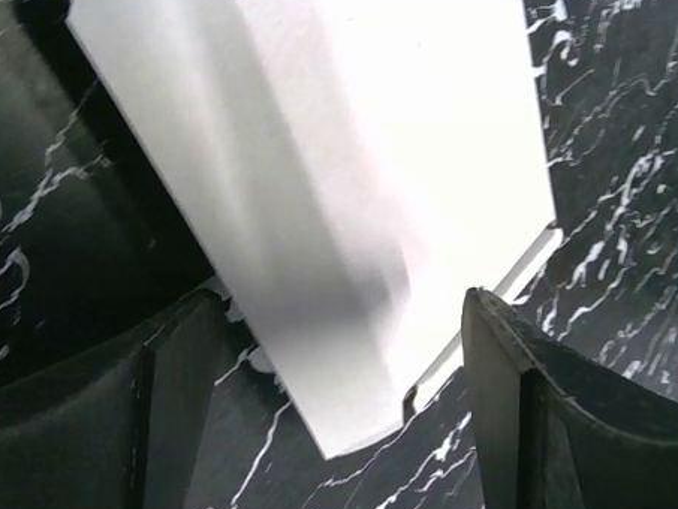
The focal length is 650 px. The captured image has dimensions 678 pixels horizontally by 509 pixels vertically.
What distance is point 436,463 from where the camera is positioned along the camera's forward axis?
0.257m

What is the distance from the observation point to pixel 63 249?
12.6 cm

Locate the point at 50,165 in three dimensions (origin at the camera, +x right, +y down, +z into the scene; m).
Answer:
(-0.052, -0.016, 0.119)

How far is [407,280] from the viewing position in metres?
0.160

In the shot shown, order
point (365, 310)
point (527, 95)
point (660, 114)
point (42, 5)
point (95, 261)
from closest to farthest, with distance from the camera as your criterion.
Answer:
point (42, 5), point (95, 261), point (365, 310), point (527, 95), point (660, 114)

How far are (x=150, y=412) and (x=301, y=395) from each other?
59mm

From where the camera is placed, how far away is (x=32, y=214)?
0.120 m

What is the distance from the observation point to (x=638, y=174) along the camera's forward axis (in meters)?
0.319

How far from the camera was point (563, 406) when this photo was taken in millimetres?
77

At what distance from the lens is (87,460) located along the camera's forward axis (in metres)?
0.081

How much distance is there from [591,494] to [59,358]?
10.6 centimetres

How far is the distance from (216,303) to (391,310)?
4.2 cm

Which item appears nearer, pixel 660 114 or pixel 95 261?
pixel 95 261

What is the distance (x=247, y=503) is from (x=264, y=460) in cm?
1.3

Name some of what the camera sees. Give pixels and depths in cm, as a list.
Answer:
- paper box (331, 114): 12.7 cm

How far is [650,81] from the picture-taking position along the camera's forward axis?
0.297 metres

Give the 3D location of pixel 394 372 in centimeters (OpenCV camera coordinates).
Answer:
(1.4, 3.0, 16.7)

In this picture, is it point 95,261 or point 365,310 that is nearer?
point 95,261
